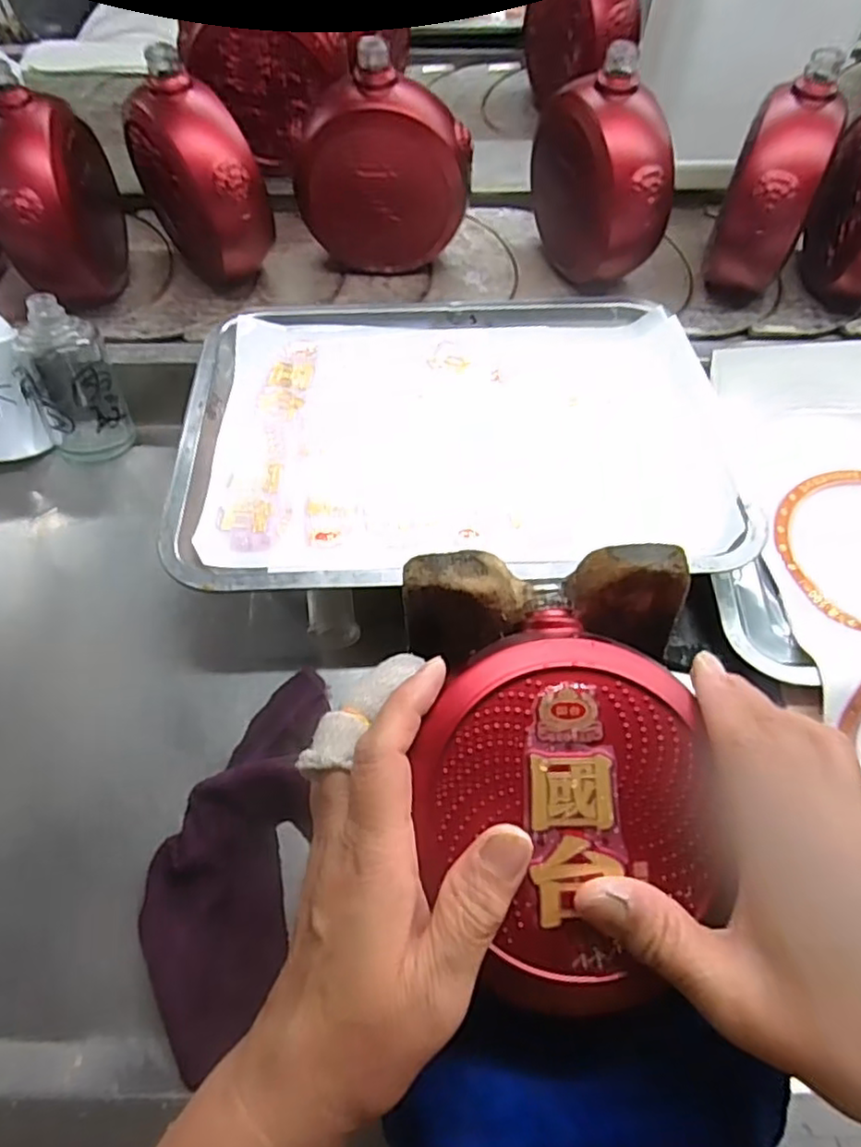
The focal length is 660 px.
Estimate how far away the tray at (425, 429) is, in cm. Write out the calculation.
Endpoints: (157, 543), (763, 520)
True size ~ 40.1 cm
Apparent size = sqrt((763 - 157)**2 + (543 - 520)**2) = 606 px
Distance = focal length * true size / apparent size = 660 * 40.1 / 606 = 43.7 cm
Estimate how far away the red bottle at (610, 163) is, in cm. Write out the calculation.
Endpoints: (615, 41), (613, 283)
True size ~ 19.1 cm
Apparent size = sqrt((615 - 613)**2 + (283 - 41)**2) = 242 px
Distance = focal length * true size / apparent size = 660 * 19.1 / 242 = 52.1 cm
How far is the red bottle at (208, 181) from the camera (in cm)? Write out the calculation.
Endpoints: (146, 47), (259, 274)
True size ~ 19.9 cm
Apparent size = sqrt((259 - 146)**2 + (274 - 47)**2) = 254 px
Distance = focal length * true size / apparent size = 660 * 19.9 / 254 = 51.7 cm
